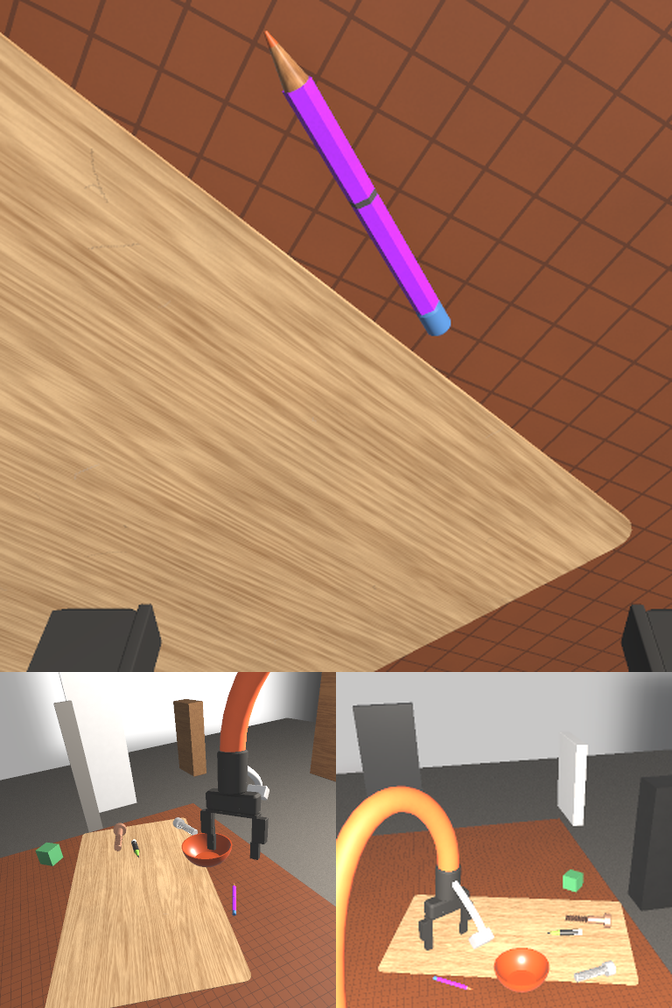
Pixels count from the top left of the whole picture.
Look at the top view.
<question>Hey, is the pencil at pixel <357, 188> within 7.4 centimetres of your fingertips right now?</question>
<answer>no</answer>
